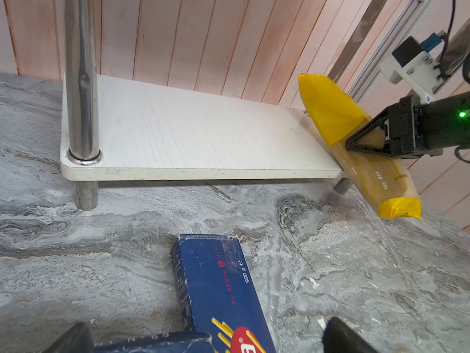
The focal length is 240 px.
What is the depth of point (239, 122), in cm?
38.9
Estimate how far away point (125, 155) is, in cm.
24.9
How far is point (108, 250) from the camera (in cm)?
24.4
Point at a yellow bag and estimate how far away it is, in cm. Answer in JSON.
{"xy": [377, 173], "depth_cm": 34.8}
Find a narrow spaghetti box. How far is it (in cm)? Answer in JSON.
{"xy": [217, 292], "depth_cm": 20.7}
